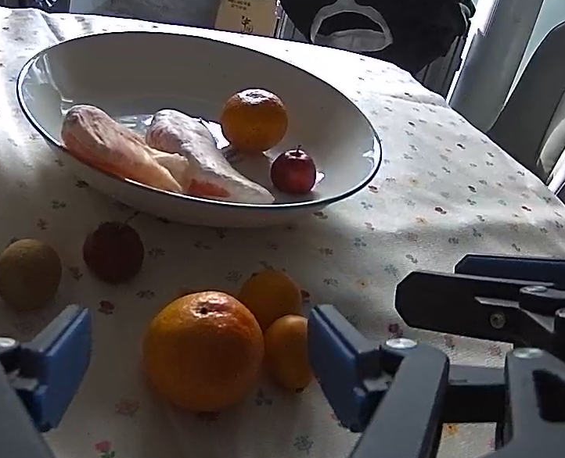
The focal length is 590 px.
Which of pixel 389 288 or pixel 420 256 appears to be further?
pixel 420 256

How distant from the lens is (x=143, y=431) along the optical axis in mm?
188

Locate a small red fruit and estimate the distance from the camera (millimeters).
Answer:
(293,169), 317 millimeters

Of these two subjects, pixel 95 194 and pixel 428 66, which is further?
pixel 428 66

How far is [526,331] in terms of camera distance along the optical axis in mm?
158

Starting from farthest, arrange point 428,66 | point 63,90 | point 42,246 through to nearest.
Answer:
point 428,66 → point 63,90 → point 42,246

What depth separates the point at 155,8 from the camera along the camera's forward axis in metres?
2.69

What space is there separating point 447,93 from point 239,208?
127.5cm

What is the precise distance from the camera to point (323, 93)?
1.255 feet

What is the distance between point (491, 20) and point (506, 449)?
139.9 cm

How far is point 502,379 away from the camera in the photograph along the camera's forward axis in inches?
3.70

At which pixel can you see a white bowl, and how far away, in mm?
[288,72], 397 mm

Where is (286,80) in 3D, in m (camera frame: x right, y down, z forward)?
(0.004, -0.103, 0.395)

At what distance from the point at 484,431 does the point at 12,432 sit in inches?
8.33

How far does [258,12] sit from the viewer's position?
2.39 metres

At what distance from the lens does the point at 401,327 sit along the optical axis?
27.0 cm

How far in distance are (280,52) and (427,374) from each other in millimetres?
488

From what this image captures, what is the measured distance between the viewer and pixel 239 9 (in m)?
2.39

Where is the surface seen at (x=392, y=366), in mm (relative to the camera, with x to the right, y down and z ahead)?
(20, 25, 103)

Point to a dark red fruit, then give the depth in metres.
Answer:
[113, 252], 0.237 metres
